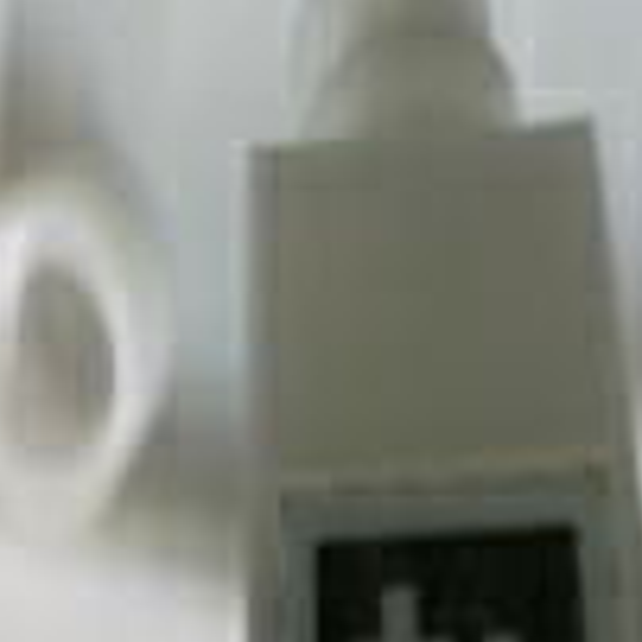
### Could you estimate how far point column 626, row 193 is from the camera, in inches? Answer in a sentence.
In this image, the depth of point column 626, row 193 is roughly 7.4 inches.

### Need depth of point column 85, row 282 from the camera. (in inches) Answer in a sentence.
The depth of point column 85, row 282 is 7.9 inches.

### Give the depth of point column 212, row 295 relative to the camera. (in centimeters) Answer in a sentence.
The estimated depth of point column 212, row 295 from the camera is 20.0 centimeters.

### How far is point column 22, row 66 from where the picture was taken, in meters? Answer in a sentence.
Point column 22, row 66 lies at roughly 0.199 meters from the camera.

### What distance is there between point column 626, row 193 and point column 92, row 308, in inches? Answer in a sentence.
The Euclidean distance from point column 626, row 193 to point column 92, row 308 measures 4.1 inches.

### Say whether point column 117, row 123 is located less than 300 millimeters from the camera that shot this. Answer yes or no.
Yes

